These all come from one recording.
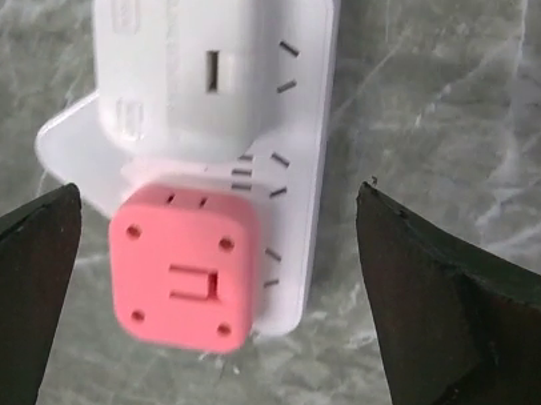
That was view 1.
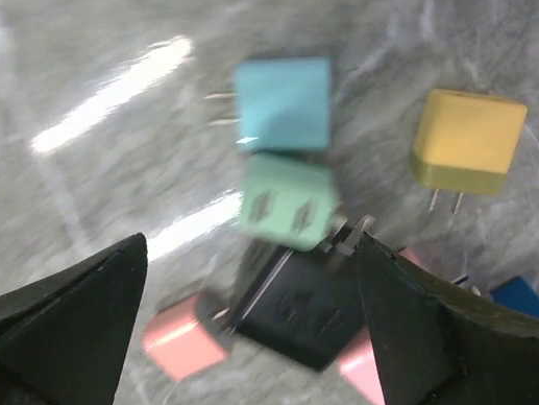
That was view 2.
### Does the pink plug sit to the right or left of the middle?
left

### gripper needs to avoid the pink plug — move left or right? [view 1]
right

